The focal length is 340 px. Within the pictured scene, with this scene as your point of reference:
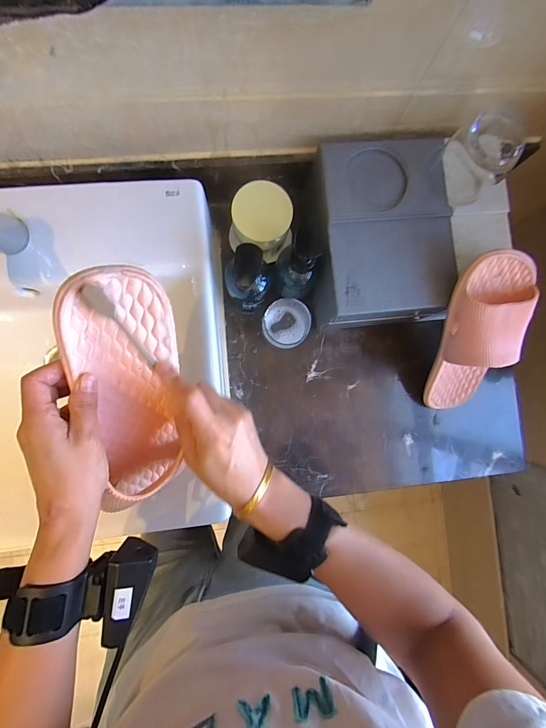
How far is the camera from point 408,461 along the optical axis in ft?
1.860

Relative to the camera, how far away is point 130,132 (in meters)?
0.414

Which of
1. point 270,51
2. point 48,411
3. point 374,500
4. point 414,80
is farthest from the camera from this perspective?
point 374,500

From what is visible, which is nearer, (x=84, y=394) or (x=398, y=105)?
(x=84, y=394)

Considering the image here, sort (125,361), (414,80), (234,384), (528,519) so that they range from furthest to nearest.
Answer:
(528,519) → (234,384) → (414,80) → (125,361)

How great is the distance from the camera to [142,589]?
0.254 m

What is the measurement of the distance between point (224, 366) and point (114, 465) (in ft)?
0.815

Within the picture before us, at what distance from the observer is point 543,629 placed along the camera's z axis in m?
0.865

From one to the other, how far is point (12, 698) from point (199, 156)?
55.9cm

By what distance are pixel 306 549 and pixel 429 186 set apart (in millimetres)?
461

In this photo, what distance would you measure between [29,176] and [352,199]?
427mm

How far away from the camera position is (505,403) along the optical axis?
0.589 m

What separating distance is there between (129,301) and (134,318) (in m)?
0.015

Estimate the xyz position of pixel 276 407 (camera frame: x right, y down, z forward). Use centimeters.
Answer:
(0.6, 7.1, 55.5)

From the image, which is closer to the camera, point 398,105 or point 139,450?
point 139,450

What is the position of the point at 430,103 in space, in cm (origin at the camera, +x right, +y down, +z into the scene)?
(19.4, -32.1, 41.5)

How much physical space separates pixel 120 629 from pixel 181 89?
50.5cm

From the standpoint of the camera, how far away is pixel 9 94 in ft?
1.121

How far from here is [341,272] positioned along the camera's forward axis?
437 millimetres

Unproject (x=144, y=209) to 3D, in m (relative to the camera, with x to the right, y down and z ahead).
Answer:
(-0.162, -0.195, 0.428)

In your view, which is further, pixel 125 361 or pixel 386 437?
pixel 386 437

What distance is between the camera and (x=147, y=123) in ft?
1.325

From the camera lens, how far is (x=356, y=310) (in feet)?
1.453
